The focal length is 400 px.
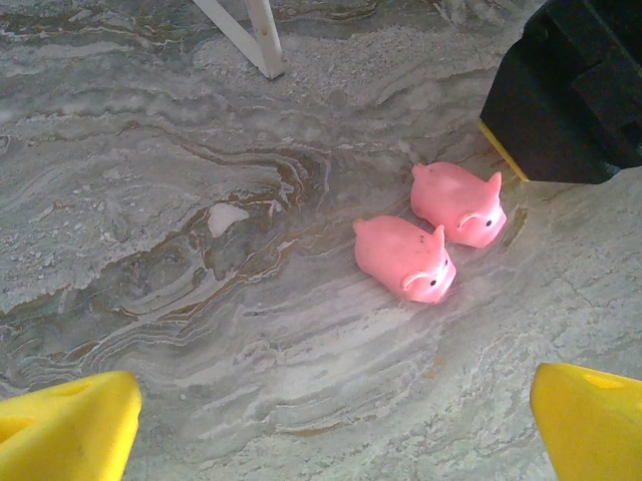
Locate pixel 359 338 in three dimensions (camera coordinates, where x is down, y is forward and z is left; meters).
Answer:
(0.045, 0.181, -0.016)

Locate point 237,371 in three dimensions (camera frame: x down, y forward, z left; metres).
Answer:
(0.060, 0.180, 0.041)

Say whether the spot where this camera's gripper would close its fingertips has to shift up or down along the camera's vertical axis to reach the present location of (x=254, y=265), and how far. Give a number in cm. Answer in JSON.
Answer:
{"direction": "up", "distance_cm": 2.3}

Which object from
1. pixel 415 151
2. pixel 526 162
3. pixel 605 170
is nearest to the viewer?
pixel 605 170

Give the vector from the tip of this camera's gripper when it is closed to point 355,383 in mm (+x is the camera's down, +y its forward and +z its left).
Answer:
(28, 81, -12)

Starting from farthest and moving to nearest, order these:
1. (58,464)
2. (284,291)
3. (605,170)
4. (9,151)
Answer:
(9,151) > (284,291) > (605,170) > (58,464)

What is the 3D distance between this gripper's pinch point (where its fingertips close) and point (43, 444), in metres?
0.06

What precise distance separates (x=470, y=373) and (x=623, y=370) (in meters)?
0.07

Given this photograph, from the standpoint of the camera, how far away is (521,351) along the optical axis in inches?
6.83

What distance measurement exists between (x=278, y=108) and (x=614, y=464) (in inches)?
8.59

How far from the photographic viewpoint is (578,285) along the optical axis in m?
0.18

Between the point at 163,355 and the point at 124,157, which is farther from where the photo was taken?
the point at 124,157

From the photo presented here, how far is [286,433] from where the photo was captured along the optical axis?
0.17 m

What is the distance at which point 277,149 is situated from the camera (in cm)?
22.3

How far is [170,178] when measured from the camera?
22.1cm

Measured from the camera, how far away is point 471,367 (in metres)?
0.17

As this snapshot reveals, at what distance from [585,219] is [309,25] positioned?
202 mm

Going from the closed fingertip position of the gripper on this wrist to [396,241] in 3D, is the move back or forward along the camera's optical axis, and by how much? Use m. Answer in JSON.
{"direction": "forward", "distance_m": 0.078}

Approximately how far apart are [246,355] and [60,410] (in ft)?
0.37

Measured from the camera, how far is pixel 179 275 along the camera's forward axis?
0.655 ft

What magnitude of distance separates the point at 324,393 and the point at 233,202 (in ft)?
0.35

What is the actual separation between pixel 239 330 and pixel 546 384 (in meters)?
0.14

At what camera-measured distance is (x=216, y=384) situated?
178mm

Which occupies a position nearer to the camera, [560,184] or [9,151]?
[560,184]

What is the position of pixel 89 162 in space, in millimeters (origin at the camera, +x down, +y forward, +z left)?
(-46, 230, 139)

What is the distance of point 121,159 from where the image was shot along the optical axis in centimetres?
22.9

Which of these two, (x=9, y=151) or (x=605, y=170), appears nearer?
(x=605, y=170)
